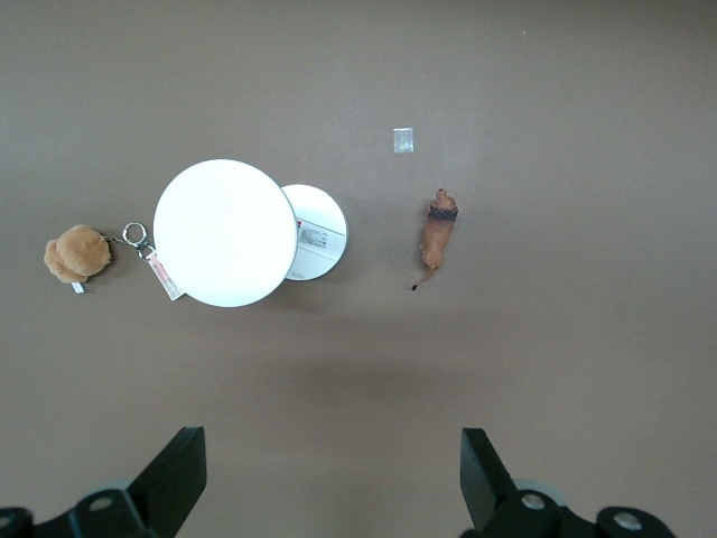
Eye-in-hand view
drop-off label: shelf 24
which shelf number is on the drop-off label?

the label says shelf 24.

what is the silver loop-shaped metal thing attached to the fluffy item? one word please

ring

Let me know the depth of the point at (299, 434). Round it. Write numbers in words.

Sixty centimetres

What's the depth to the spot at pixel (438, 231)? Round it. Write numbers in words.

Fifty-one centimetres

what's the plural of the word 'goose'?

the plural of 'goose' is 'geese'.

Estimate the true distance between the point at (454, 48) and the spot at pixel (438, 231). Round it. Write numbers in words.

Twenty-three centimetres

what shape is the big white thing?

it's round, like a circle.

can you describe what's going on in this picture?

a few small things are spread out on a plain greyish-brown surface, including a fuzzy brown item with a metal ring, two overlapping white discs and a little brown animal figure. two dark gripper fingers poke in from the bottom, and they aren't holding anything.

